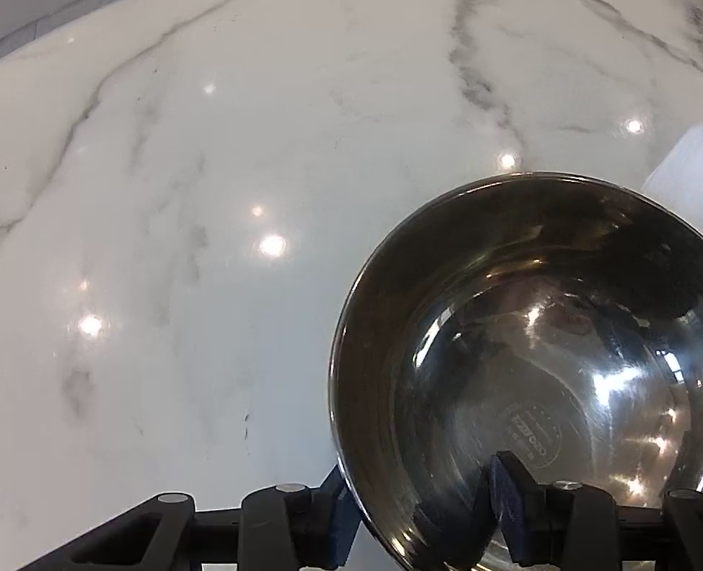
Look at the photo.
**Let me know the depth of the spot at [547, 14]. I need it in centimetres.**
About 30.3 centimetres.

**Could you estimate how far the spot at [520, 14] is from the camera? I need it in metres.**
Maybe 0.301 metres.

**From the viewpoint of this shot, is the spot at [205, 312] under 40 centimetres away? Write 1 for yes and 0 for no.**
1

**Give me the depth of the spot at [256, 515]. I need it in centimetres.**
Roughly 9.2 centimetres.

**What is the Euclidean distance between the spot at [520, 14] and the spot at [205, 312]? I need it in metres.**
Roughly 0.260 metres in a straight line.

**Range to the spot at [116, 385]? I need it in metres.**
Looks like 0.195 metres.

